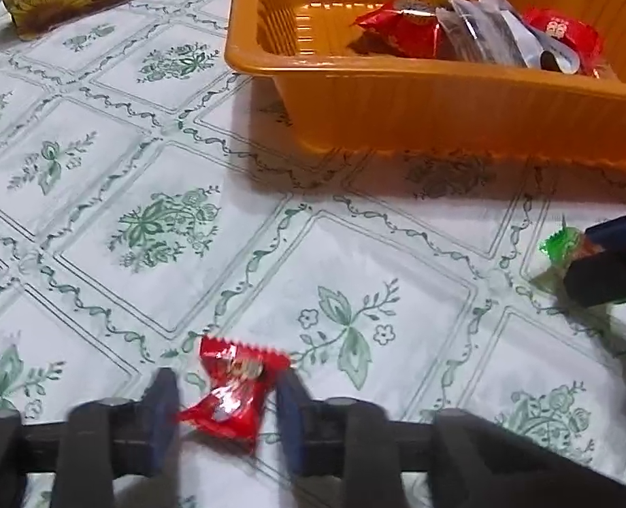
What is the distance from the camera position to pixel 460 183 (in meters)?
0.233

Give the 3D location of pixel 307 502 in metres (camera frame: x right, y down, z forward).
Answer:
(0.001, 0.080, 0.150)

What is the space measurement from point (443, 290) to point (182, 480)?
121 millimetres

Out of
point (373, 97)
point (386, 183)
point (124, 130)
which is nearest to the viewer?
point (373, 97)

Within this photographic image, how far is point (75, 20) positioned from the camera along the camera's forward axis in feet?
1.096

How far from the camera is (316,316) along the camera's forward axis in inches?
7.49

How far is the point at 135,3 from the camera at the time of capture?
34.6 cm

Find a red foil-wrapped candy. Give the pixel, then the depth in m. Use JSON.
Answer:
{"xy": [233, 392], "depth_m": 0.148}

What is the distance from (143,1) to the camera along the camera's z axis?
34.8 centimetres

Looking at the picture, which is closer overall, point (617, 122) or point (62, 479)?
point (62, 479)

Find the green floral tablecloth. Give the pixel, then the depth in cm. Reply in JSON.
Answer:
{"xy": [78, 207], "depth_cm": 22.0}

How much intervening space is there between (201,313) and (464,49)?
19.5 cm

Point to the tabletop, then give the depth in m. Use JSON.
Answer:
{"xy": [134, 233], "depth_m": 0.212}

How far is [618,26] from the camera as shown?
0.927 ft

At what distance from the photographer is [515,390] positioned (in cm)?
17.4

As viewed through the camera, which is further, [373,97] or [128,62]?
[128,62]

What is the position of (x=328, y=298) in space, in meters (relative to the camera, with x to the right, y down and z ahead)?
(0.006, 0.017, 0.195)

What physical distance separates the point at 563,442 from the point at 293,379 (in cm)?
10.7

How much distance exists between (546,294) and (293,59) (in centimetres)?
13.9

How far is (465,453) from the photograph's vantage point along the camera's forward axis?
0.082 m

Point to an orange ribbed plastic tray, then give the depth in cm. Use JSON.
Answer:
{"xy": [460, 124], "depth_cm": 21.9}
